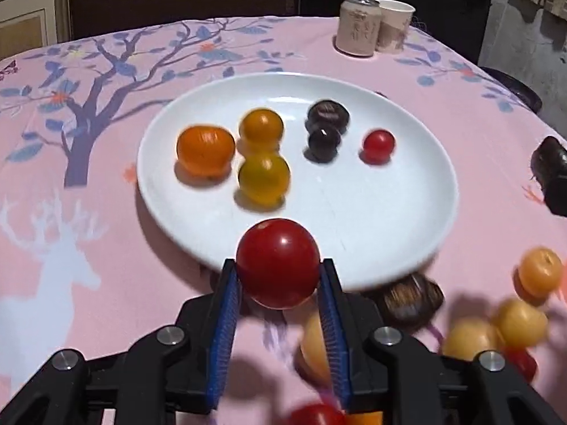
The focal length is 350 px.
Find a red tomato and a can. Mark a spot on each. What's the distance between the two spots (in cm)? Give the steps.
Red tomato: pixel (278, 262), depth ~ 10.7 cm
Can: pixel (358, 27), depth ~ 48.4 cm
Difference across the image ~ 29.1 cm
Depth difference = 48.4 - 10.7 = 37.7 cm
Straight-line distance = sqrt(difference across the image**2 + depth difference**2) = sqrt(29.1**2 + 37.7**2) = 47.6 cm
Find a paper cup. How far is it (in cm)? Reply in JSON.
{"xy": [394, 25], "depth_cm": 50.5}
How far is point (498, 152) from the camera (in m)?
0.35
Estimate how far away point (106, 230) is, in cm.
23.8
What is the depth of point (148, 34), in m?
0.52
